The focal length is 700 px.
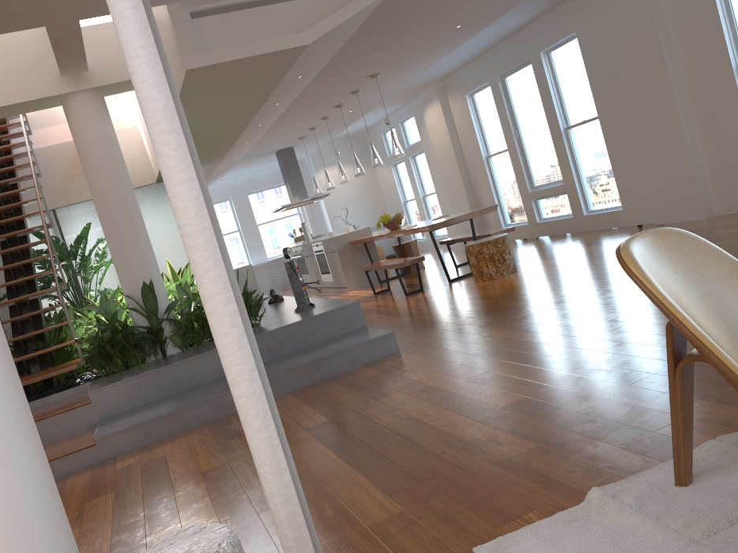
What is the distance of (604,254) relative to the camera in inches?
264

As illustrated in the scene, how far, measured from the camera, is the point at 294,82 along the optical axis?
21.4 feet

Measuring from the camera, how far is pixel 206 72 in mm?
4888

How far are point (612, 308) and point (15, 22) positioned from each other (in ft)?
13.3

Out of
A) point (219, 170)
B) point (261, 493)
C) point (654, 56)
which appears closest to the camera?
point (261, 493)

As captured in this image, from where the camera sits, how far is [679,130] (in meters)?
6.99

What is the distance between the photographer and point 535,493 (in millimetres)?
2246

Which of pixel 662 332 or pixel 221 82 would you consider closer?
pixel 662 332

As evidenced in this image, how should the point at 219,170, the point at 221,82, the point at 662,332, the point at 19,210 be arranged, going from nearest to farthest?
the point at 662,332
the point at 221,82
the point at 19,210
the point at 219,170

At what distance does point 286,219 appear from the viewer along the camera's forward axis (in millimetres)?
15089

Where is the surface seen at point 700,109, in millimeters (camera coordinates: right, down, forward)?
(3213, -1618, 6834)

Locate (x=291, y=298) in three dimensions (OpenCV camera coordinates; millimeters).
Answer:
(-827, 238, 7560)

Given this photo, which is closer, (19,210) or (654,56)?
(654,56)

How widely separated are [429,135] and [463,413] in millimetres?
9278

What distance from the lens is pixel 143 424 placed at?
4469mm

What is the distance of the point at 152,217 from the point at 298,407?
6363mm

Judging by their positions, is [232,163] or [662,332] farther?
[232,163]

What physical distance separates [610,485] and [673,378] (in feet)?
1.37

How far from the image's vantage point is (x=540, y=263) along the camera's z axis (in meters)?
7.40

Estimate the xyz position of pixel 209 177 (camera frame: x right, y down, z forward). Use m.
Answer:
(-2.49, -1.55, 10.97)

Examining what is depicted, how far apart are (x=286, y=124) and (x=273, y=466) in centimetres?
837

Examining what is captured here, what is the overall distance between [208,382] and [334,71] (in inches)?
146

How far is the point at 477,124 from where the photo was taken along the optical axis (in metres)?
10.8
